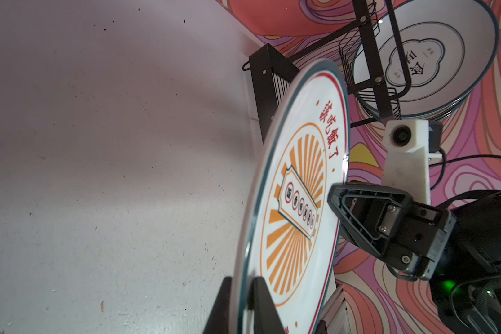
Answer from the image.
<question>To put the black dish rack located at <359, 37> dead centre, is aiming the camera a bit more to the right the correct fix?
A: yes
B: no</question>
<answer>A: yes</answer>
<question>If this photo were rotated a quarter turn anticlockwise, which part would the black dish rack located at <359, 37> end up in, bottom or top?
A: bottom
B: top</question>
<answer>B: top</answer>
